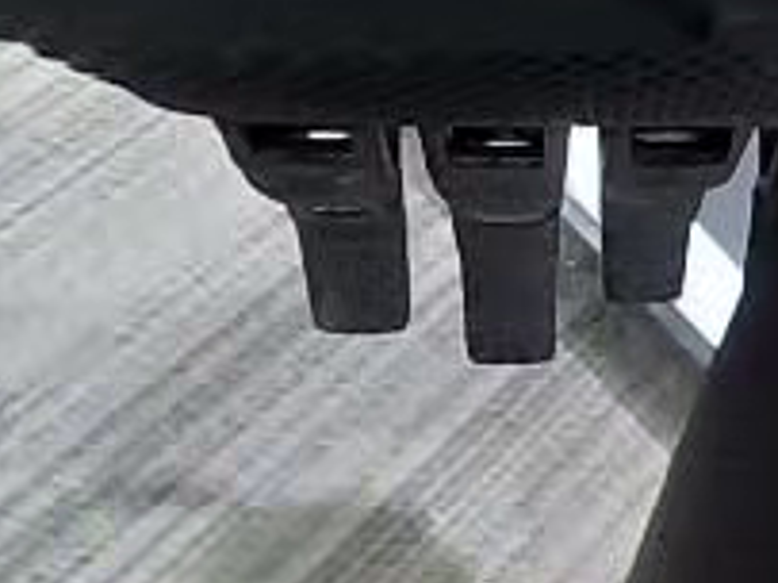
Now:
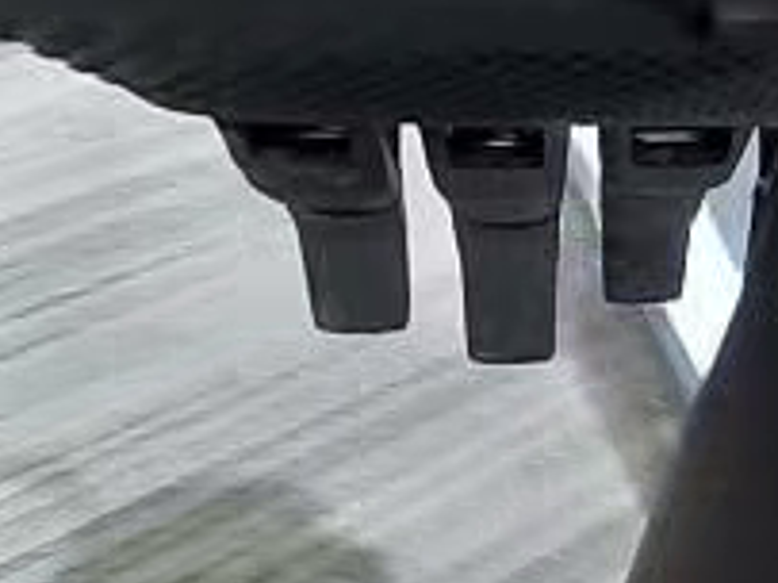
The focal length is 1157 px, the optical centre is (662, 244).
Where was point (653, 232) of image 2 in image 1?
on the gripper
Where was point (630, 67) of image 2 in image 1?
on the gripper
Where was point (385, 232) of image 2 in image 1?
on the gripper
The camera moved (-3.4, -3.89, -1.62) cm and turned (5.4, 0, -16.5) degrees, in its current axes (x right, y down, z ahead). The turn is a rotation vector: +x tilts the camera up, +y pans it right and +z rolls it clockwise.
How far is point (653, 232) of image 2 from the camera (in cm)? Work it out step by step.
Match in image 1: it moves with the camera, so can't triangulate
Depth by eye ≈ 15.2 cm
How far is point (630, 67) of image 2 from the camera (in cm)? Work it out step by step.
Match in image 1: it moves with the camera, so can't triangulate
Depth by eye ≈ 8.0 cm
